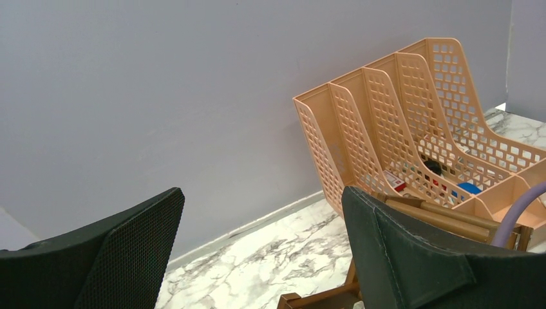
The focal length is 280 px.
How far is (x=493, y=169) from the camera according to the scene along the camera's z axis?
1.575 feet

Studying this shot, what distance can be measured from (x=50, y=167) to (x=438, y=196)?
0.74m

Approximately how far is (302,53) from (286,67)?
0.04 m

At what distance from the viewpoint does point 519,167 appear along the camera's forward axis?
0.52 m

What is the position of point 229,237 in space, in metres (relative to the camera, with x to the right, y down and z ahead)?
(-0.115, 0.198, 0.694)

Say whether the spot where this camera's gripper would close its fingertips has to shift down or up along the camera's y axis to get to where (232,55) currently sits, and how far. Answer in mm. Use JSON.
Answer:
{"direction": "up", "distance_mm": 213}

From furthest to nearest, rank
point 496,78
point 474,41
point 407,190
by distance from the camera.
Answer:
point 496,78 → point 474,41 → point 407,190

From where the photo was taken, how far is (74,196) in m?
0.57

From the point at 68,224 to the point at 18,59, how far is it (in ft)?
1.10

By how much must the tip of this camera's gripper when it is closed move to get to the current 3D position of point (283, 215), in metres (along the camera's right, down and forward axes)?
(0.027, 0.126, 0.543)

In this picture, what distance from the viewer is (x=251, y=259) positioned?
612 mm

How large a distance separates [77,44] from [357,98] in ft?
1.73

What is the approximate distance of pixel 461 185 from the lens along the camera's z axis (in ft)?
1.79

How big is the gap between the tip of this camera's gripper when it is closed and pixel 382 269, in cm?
7.1

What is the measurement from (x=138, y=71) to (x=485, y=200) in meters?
0.63

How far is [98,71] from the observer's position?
1.580 feet

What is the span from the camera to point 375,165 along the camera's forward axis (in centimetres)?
53.9

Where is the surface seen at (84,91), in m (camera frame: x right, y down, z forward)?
(-0.339, -0.117, 0.490)

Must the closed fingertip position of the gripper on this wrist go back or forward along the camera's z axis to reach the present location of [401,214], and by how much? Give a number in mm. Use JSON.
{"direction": "back", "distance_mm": 47}

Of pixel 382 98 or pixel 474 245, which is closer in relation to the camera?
pixel 474 245

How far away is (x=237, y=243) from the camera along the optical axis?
0.67 metres

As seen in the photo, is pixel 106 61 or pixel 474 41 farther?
pixel 474 41

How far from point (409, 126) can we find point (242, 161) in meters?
0.40

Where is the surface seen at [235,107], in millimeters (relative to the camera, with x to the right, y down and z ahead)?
(-82, -103, 575)

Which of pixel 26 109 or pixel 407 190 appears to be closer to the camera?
pixel 26 109

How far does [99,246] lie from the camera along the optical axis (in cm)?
7.8

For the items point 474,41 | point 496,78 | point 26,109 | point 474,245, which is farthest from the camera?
point 496,78
